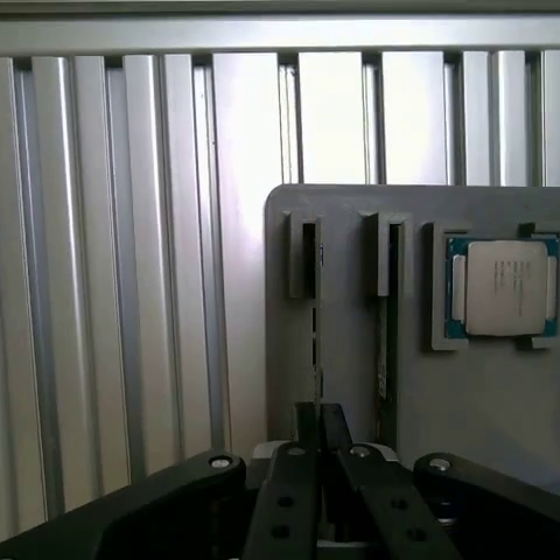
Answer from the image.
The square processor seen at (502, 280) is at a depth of 20.0 cm.
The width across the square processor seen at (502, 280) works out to 4.9 cm.
